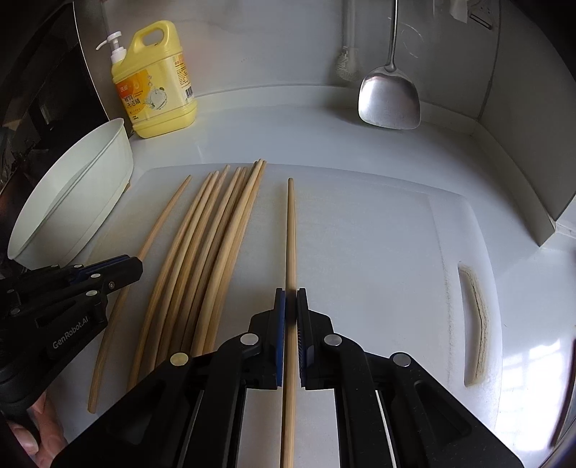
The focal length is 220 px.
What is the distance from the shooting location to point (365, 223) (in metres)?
0.17

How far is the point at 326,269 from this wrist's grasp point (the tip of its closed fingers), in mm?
35

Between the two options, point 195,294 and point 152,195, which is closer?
point 195,294

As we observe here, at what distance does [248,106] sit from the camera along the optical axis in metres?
0.34

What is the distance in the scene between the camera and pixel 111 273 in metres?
0.11

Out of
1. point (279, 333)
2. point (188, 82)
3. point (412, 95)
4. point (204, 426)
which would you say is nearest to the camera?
point (204, 426)

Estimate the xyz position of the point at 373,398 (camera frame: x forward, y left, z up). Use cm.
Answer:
(4.8, -2.3, -4.2)

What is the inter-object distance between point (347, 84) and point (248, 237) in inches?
12.66

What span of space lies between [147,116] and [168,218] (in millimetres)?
272

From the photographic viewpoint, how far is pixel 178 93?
268 millimetres

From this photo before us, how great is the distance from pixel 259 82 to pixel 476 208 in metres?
0.39

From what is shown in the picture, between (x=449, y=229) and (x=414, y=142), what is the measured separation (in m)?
0.17

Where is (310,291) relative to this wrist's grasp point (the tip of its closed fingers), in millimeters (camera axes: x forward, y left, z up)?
(9, -12, 7)

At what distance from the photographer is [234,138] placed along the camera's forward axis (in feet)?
0.90

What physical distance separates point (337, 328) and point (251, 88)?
391 mm

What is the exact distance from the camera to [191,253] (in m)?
0.15

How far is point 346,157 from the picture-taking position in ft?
0.76

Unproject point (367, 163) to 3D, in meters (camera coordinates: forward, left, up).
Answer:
(0.223, -0.086, 0.091)

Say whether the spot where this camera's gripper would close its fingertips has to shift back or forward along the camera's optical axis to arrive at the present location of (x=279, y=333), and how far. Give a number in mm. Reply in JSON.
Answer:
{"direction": "back", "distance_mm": 46}

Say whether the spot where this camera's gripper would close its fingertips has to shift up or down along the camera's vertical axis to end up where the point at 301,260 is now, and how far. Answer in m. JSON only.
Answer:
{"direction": "up", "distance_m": 0.027}

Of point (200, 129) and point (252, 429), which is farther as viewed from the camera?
point (200, 129)

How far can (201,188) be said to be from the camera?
193 mm

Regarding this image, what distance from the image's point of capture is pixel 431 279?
0.14 m

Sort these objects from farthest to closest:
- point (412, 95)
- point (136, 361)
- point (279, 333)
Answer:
point (412, 95) → point (136, 361) → point (279, 333)

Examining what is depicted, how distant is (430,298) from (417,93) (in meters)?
0.29

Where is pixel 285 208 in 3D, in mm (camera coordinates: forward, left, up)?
(178, 4, 30)
